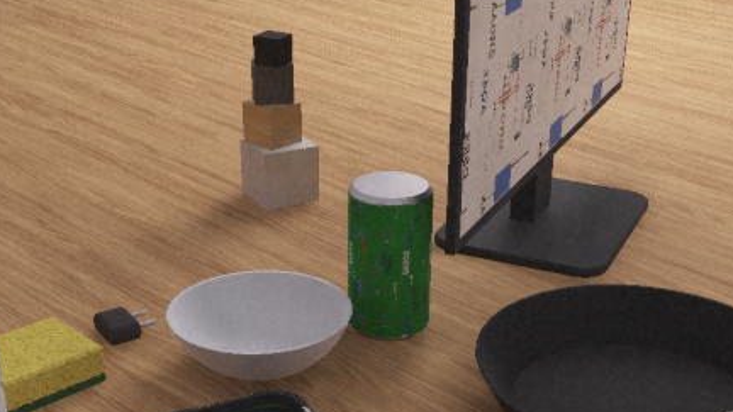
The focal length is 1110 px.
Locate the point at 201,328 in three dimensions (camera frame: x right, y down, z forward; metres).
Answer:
(-0.126, 0.094, 0.858)

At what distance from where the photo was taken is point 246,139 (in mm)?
1138

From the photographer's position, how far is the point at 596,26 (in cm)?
113.0

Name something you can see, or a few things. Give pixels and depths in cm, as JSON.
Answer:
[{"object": "plug", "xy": [119, 324], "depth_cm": 86.5}, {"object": "monitor", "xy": [538, 55], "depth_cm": 95.7}, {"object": "block", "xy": [280, 173], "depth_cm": 112.1}]

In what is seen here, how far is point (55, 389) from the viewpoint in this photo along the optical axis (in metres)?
0.788

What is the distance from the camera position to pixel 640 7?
2105 mm

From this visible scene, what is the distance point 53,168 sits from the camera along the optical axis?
4.038 ft

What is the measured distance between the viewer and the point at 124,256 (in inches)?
40.18

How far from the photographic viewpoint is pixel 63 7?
6.456ft

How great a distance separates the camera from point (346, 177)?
1.220 metres

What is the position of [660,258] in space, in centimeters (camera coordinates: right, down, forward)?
(27.8, 4.9, 102.7)
